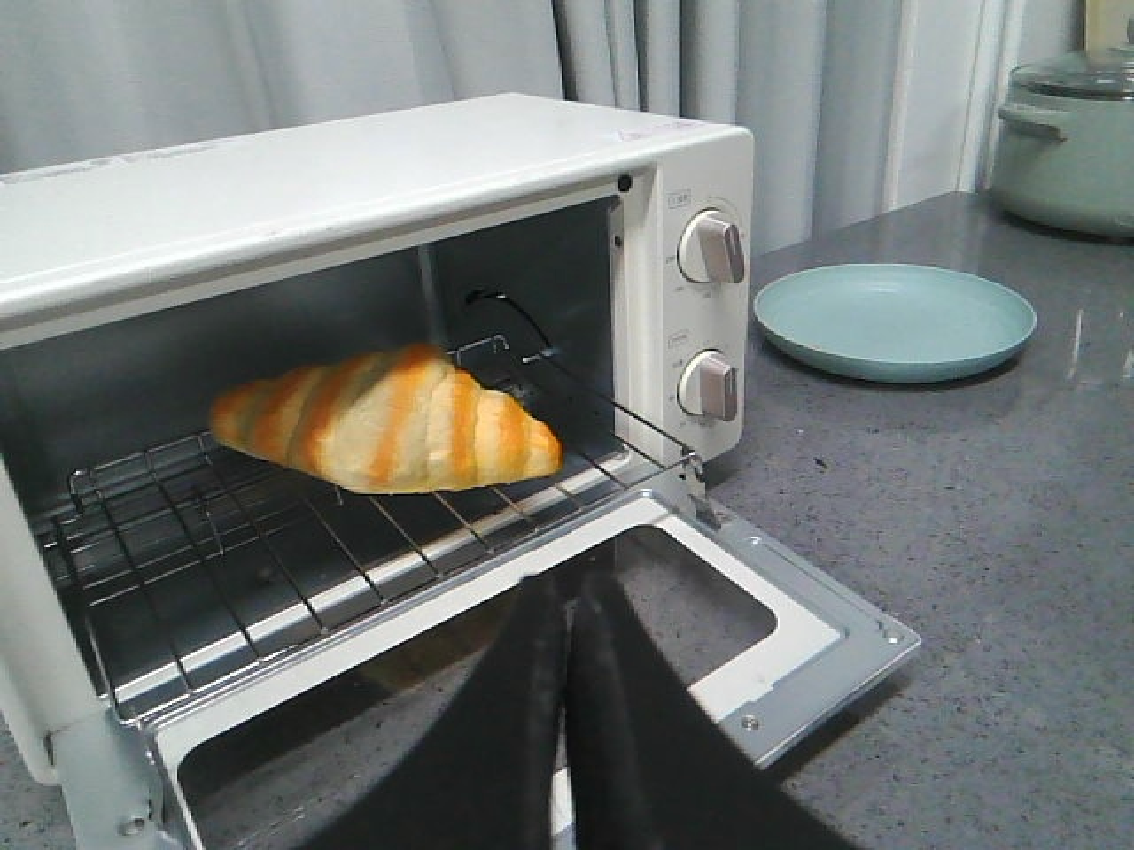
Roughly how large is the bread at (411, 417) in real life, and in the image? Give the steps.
Actual size ≈ 14.8 cm
Edges: (213, 430), (524, 411)
Size in pixels = √((524 − 213)² + (430 − 411)²) = 312 px
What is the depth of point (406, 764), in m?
0.07
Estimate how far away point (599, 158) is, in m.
0.37
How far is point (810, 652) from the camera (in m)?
0.34
